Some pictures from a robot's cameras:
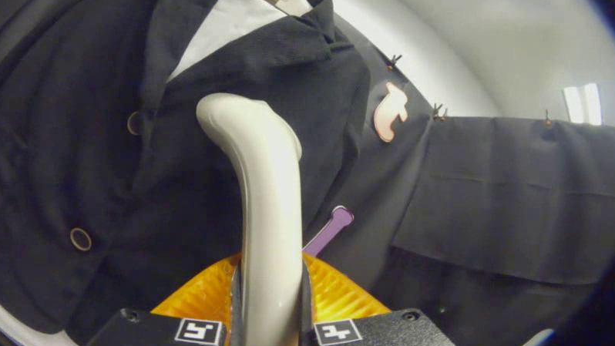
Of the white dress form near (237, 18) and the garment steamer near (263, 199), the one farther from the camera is the white dress form.
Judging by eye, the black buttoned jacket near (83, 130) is 13 cm from the camera.
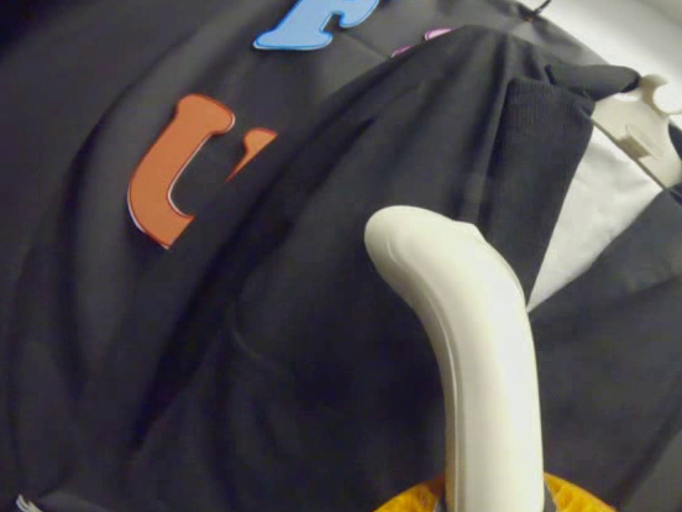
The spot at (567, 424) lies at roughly 20 cm from the camera.
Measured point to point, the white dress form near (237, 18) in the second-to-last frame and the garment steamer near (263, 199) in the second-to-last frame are 23 cm apart.
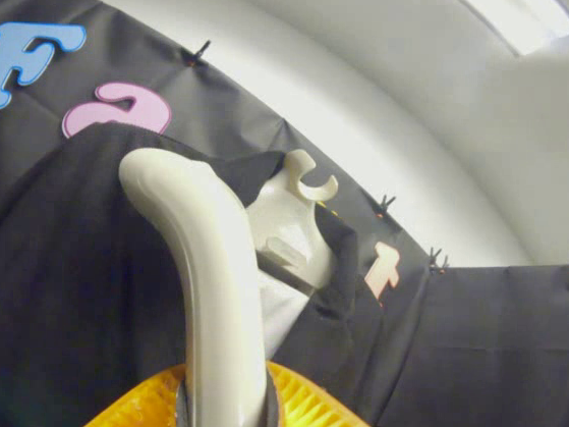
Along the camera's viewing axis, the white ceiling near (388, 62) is 153 cm out.
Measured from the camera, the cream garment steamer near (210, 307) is 11 cm away.
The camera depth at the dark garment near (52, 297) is 15 cm.
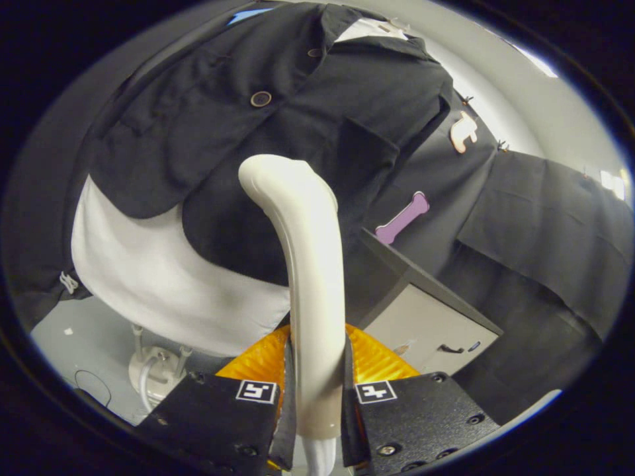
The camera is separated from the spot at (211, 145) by 17 cm.
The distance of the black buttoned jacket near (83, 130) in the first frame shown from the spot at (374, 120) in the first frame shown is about 91 cm.
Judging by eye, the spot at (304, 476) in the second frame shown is 20 cm from the camera.
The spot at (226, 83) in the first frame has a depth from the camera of 19 cm.
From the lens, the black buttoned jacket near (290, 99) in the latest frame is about 17 cm away.
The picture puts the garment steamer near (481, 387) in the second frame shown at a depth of 10 cm.
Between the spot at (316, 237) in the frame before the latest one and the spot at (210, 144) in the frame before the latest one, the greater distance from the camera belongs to the spot at (210, 144) in the frame before the latest one.
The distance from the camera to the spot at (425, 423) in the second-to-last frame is 80 cm.
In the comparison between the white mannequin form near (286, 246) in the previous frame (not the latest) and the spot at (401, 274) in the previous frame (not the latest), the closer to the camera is the white mannequin form near (286, 246) in the previous frame (not the latest).
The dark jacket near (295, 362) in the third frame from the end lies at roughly 22 cm from the camera.
